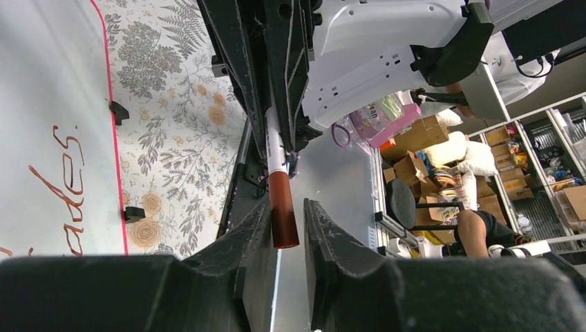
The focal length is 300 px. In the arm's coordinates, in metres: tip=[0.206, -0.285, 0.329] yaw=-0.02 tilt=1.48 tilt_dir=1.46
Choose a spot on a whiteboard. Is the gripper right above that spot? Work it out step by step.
Whiteboard: at (59, 194)
Where the gripper would land: (290, 206)
Error right in the picture ≈ -0.075 m
Error up in the picture ≈ 0.054 m
Picture right, in the arm's axes = (cos(yaw), sin(yaw)) = (cos(-0.02), sin(-0.02)) = (1.000, -0.020)
Picture up, in the arm's axes = (-sin(yaw), cos(yaw)) = (0.020, 1.000)
Move = error right × picture right + error up × picture up = -0.075 × (1.000, -0.020) + 0.054 × (0.020, 1.000) = (-0.074, 0.056) m
Goal = tip + move = (0.206, -0.285) + (-0.074, 0.056) = (0.132, -0.229) m
Distance to move = √((-0.074)² + 0.056²) = 0.093 m
Lined up (within 0.02 m)? 0.093 ≥ 0.02, so no
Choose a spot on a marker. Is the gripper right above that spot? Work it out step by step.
Marker: at (285, 238)
Where the gripper would land: (290, 206)
Error right in the picture ≈ -0.003 m
Error up in the picture ≈ -0.017 m
Picture right, in the arm's axes = (cos(yaw), sin(yaw)) = (cos(-0.02), sin(-0.02)) = (1.000, -0.020)
Picture up, in the arm's axes = (-sin(yaw), cos(yaw)) = (0.020, 1.000)
Move = error right × picture right + error up × picture up = -0.003 × (1.000, -0.020) + (-0.017) × (0.020, 1.000) = (-0.003, -0.017) m
Goal = tip + move = (0.206, -0.285) + (-0.003, -0.017) = (0.203, -0.302) m
Distance to move = √((-0.003)² + (-0.017)²) = 0.017 m
Lined up (within 0.02 m)? 0.017 < 0.02, so yes
